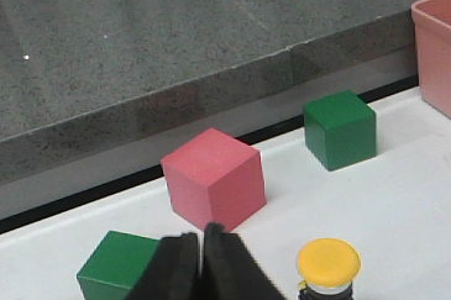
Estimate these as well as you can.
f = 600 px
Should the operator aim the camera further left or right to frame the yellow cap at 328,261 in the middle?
Right

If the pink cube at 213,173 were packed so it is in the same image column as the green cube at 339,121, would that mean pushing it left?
No

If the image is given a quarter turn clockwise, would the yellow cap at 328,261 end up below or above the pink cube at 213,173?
Below

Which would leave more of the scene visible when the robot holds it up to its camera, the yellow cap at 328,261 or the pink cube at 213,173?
The yellow cap

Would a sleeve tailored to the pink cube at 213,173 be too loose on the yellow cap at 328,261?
Yes

